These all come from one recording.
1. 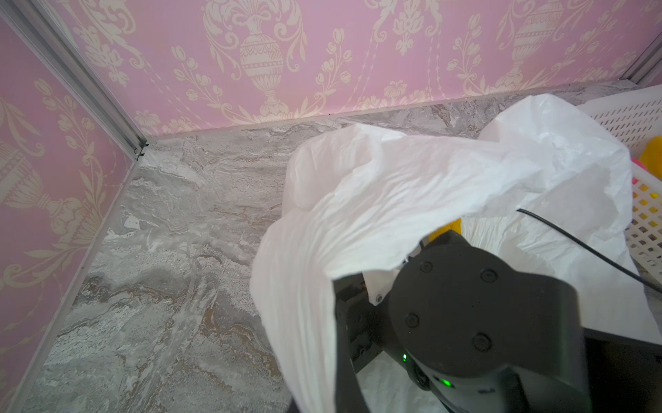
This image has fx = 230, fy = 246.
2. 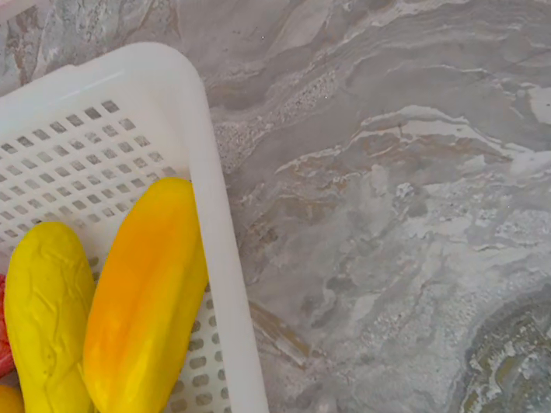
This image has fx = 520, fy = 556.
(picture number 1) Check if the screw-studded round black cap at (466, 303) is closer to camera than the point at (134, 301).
Yes
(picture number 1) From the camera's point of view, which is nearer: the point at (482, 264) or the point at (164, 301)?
The point at (482, 264) is closest.
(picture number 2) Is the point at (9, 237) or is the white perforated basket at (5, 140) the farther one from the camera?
The point at (9, 237) is the farther one.
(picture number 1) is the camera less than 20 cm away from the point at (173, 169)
No
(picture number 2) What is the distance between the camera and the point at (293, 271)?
It's about 30.0 cm away.
